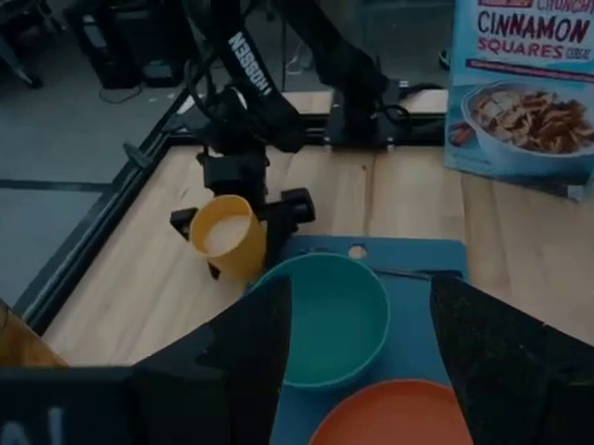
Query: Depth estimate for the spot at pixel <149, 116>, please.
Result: About 9.0 feet.
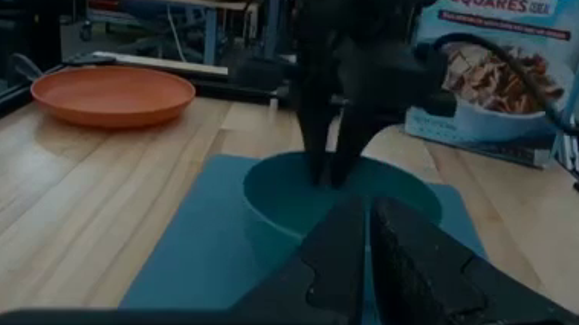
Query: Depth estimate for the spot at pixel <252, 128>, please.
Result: About 2.2 feet.
